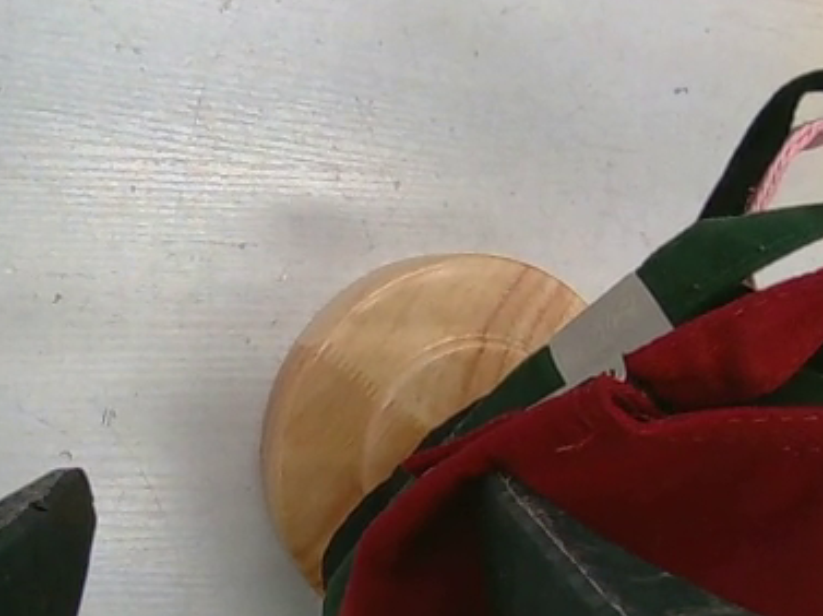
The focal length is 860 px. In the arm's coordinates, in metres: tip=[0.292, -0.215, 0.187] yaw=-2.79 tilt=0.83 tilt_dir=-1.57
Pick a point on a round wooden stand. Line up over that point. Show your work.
Round wooden stand: at (422, 335)
Spot straight below the gripper: (135, 389)
Gap right in the picture ≈ 0.100 m
Gap up in the picture ≈ 0.019 m
Picture right, in the arm's axes = (cos(yaw), sin(yaw)) = (cos(-2.79), sin(-2.79)) = (-0.939, -0.344)
Picture up, in the arm's axes = (-sin(yaw), cos(yaw)) = (0.344, -0.939)
Move = gap right × picture right + gap up × picture up = 0.100 × (-0.939, -0.344) + 0.019 × (0.344, -0.939) = (-0.087, -0.052) m
Target = tip + move = (0.292, -0.215) + (-0.087, -0.052) = (0.205, -0.267) m
Distance to move = √((-0.087)² + (-0.052)²) = 0.101 m
Already lined up (within 0.02 m)? 0.101 ≥ 0.02, so no
